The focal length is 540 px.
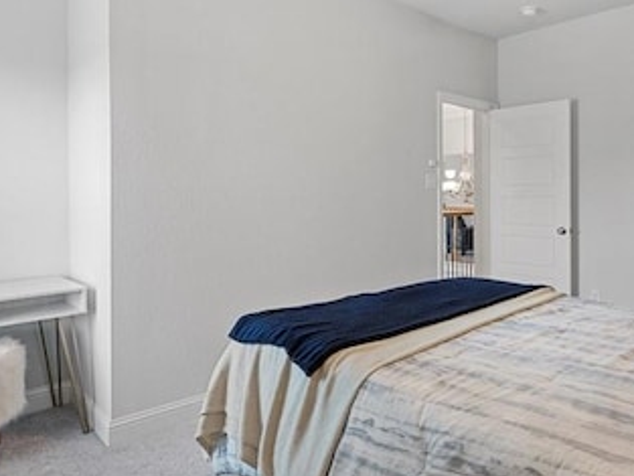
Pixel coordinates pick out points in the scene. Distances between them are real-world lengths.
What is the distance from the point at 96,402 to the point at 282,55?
2.21 metres

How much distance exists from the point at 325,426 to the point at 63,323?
6.87 feet

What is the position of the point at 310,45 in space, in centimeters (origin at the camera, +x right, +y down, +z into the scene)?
(-2, -126, 347)

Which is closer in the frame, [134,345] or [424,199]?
[134,345]

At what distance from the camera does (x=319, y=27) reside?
3506mm

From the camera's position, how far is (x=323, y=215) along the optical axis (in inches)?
143

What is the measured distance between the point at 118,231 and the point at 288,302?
3.75ft

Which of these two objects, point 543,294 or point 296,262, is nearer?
point 543,294

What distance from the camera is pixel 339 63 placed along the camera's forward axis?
3644mm

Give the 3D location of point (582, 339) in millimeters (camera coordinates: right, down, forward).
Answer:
(933, 351, 1820)

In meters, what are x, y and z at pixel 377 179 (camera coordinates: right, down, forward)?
(0.47, -0.44, 3.93)

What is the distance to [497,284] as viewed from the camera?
8.59ft

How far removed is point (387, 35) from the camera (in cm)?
393

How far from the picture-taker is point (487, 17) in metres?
4.22

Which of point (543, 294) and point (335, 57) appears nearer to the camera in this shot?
point (543, 294)

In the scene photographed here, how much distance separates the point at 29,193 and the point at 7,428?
1247 millimetres

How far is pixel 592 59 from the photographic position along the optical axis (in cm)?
413

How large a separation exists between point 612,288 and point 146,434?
3.50 metres

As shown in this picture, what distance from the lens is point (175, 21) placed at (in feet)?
9.48

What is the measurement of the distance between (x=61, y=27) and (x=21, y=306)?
5.25 ft

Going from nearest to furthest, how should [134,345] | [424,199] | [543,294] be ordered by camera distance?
[543,294] → [134,345] → [424,199]

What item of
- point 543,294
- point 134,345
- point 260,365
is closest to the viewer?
point 260,365

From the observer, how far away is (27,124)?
10.4ft
